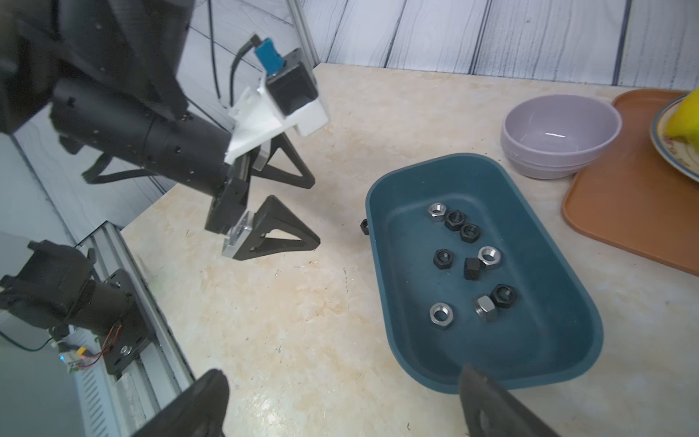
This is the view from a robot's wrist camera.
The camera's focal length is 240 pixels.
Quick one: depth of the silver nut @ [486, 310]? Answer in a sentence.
The depth is 24.6cm.

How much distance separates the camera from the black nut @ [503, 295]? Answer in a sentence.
Its depth is about 26.3cm.

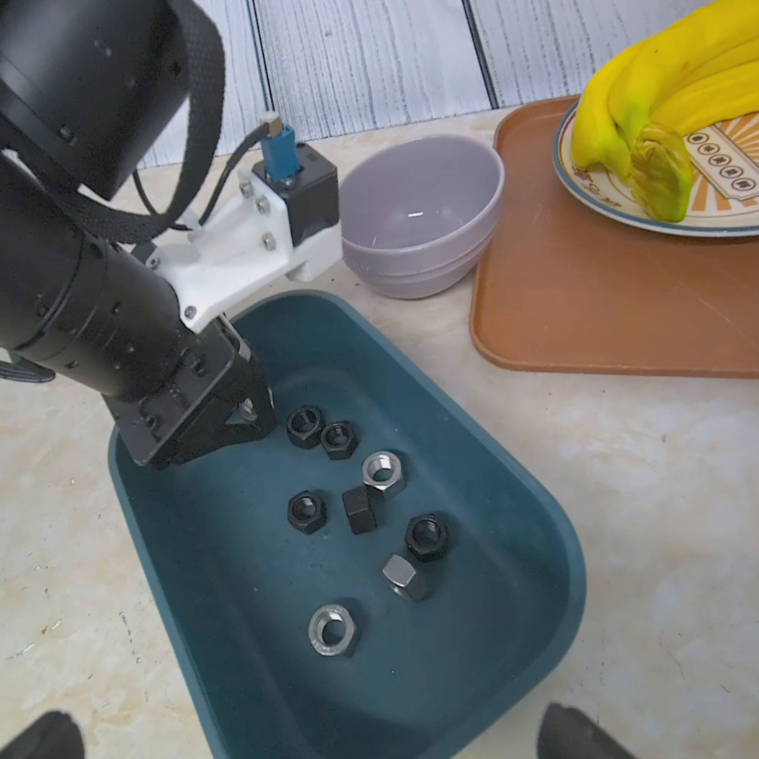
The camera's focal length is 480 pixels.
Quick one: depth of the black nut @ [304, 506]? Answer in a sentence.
The depth is 28.9cm.

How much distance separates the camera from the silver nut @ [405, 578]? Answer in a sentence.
Its depth is about 24.1cm.

